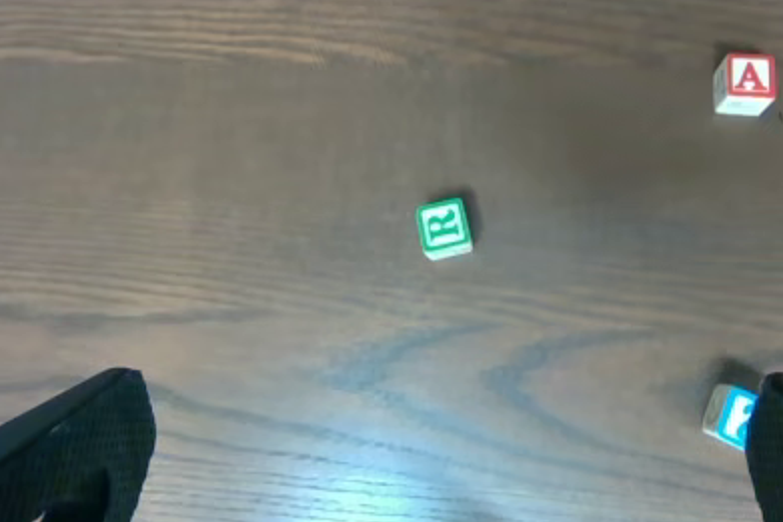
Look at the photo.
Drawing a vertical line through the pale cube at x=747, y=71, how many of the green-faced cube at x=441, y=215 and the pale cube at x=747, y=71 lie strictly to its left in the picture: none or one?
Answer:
one
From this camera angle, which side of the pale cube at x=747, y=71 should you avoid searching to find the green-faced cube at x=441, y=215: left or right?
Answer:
right
